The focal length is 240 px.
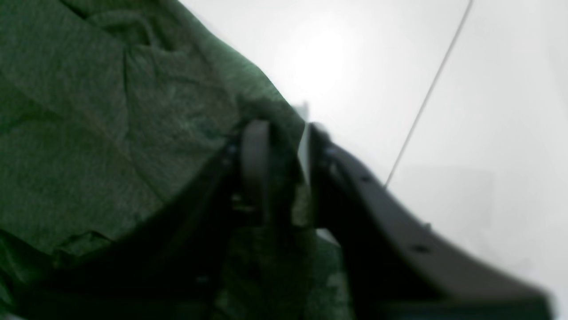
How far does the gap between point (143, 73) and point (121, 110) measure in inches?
0.87

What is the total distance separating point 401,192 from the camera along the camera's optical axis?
0.455 feet

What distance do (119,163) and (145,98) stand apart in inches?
1.64

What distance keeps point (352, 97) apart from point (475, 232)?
11.0 cm

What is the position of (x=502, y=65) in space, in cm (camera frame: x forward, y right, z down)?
(11.9, 10.7, -4.7)

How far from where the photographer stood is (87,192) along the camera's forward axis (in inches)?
5.59

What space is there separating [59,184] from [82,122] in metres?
0.046

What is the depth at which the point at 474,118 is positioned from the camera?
12.6 centimetres

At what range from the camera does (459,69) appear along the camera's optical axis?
12.0 cm

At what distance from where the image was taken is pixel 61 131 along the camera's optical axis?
13.2 centimetres

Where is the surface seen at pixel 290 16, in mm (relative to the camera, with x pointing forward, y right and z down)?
(118, 3, -70)

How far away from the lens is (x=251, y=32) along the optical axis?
120 mm

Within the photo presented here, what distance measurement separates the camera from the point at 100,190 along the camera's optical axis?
0.141 metres

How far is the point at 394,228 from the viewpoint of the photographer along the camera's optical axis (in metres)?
0.060

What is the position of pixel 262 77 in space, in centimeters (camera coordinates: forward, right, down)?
(11.9, -1.1, -4.0)

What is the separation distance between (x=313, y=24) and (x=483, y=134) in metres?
0.106

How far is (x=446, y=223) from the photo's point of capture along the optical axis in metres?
0.143

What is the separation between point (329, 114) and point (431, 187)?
7.2 centimetres
